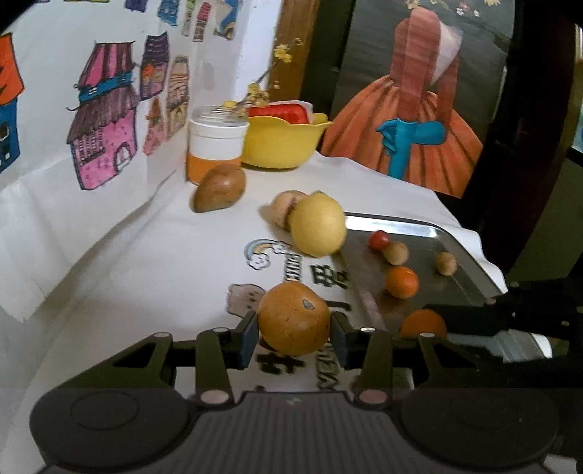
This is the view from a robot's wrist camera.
<question>Someone wants to drag the yellow pear-like fruit seen at (316,219) to the jar. Do they drag it right or left in the picture?</question>
<answer>left</answer>
<question>If someone dragged the orange-brown fruit seen at (292,315) to the jar, would that drag bring the object closer to the camera or farther from it?</question>
<answer>farther</answer>
<question>Check this for me: is the yellow pear-like fruit seen at (316,219) narrower than 0.9 inches? Write 1 for yes and 0 for no.</question>
<answer>0</answer>
<question>To head to the orange-brown fruit seen at (292,315), should the yellow pear-like fruit seen at (316,219) move down or up in the image?</question>
<answer>down</answer>
<question>Versus the yellow pear-like fruit seen at (316,219), is the orange-brown fruit seen at (292,315) closer or farther in camera depth?</question>
<answer>closer</answer>
<question>with the orange-brown fruit seen at (292,315) as reference, is the jar up or down in the image</question>
<answer>up</answer>
